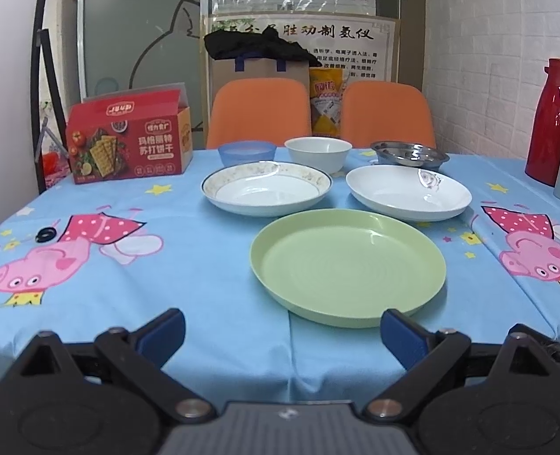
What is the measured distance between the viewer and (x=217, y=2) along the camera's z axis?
1285 mm

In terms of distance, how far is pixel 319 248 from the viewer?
13.12 inches

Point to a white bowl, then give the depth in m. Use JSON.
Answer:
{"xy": [317, 154], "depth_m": 0.503}

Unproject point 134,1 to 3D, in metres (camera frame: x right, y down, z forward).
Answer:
(-0.763, -1.171, 1.279)

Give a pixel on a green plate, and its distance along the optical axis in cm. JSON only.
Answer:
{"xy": [348, 262], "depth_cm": 31.1}

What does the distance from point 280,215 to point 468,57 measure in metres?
1.131

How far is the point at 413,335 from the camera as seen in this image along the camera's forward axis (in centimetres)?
10.9

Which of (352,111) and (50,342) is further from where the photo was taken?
(352,111)

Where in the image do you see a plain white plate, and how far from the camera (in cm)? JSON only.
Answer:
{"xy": [408, 192], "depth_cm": 47.4}

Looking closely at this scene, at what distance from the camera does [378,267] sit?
11.86 inches

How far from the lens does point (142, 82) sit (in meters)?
1.490

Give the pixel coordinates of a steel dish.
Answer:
(409,155)

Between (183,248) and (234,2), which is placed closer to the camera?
(183,248)

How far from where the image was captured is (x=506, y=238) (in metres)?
0.347

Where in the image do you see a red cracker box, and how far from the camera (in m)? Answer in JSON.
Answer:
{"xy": [129, 141], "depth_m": 0.526}

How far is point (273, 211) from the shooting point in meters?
0.370

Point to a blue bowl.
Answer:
[246,152]

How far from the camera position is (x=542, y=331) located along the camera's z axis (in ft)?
0.669

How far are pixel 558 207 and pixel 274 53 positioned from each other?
3.877 feet

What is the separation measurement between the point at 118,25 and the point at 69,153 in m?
1.316

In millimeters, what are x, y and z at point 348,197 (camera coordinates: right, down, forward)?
(98, -42, 459)

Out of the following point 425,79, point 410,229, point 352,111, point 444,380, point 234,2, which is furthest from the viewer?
point 425,79

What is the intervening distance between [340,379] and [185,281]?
0.535 ft
